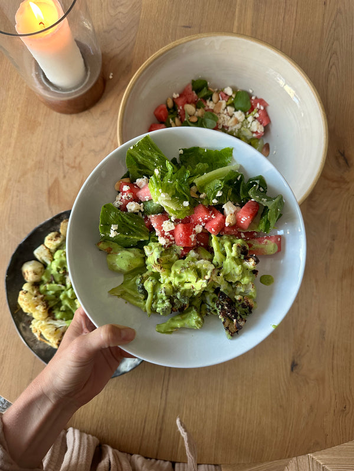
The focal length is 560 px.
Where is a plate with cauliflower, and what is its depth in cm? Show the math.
Position in the image: (44, 290)
Edge pixels: (33, 229), (53, 354)
Apparent size = sqrt((53 - 33)^2 + (354 - 229)^2) = 127 px
Actual size ≈ 17.2 cm
Depth = focal length * actual size / apparent size = 560 * 17.2 / 127 = 75.8 cm
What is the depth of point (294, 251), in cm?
65.3
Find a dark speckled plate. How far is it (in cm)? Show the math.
Position in the image: (18, 283)
Edge pixels: (20, 243), (114, 376)
Apparent size = sqrt((114 - 20)^2 + (376 - 243)^2) = 163 px
Actual size ≈ 22.1 cm
Depth = focal length * actual size / apparent size = 560 * 22.1 / 163 = 75.9 cm
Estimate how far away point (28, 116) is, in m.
0.79
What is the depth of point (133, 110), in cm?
72.2
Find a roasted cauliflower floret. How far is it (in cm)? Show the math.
Position in the image: (49, 330)
Edge pixels: (30, 326), (64, 333)
Apparent size = sqrt((64 - 30)^2 + (333 - 326)^2) = 35 px
Actual size ≈ 4.5 cm
Depth = focal length * actual size / apparent size = 560 * 4.5 / 35 = 72.0 cm
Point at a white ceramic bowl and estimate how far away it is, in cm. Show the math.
Position in the image: (132, 316)
Edge pixels: (68, 233), (298, 288)
Apparent size = sqrt((298 - 68)^2 + (288 - 233)^2) = 236 px
Actual size ≈ 27.5 cm
Depth = focal length * actual size / apparent size = 560 * 27.5 / 236 = 65.3 cm
